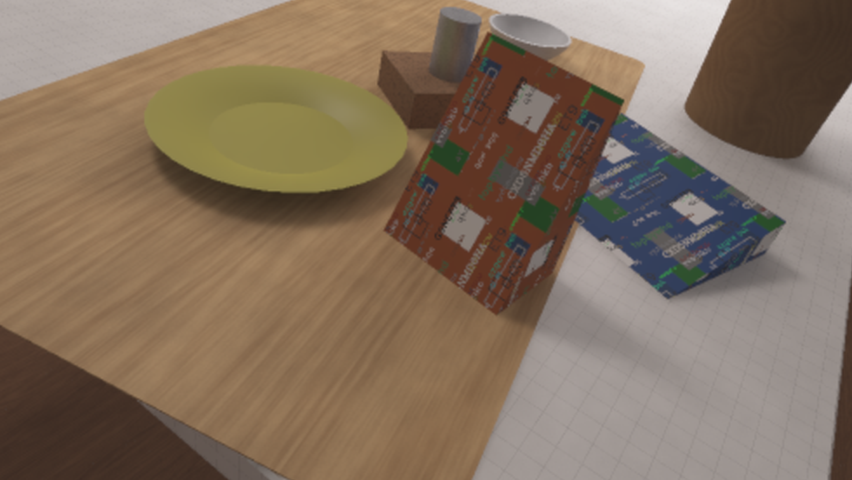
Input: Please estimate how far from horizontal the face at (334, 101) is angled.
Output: ~21°
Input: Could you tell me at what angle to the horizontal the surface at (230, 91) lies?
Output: ~21°
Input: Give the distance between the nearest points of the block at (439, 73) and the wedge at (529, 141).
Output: ~0.089 m
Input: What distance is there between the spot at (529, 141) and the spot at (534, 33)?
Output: ~0.371 m
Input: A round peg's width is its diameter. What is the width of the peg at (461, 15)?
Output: ~0.032 m
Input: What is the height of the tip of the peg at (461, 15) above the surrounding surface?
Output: ~0.046 m
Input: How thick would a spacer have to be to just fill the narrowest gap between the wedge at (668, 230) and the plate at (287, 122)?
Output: ~0.080 m
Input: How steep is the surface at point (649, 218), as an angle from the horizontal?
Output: ~14°
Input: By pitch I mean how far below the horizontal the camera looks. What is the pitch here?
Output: ~38°
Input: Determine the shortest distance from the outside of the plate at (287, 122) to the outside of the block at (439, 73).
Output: ~0.014 m
